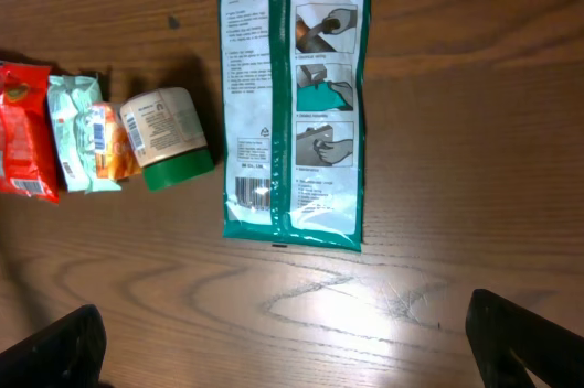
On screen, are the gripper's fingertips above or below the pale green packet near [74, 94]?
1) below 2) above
1) below
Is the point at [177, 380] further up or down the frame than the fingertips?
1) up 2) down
2) down
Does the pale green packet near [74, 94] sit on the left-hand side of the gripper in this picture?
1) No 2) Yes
2) Yes
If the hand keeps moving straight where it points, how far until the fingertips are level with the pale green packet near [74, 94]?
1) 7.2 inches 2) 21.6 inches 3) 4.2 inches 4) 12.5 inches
4) 12.5 inches
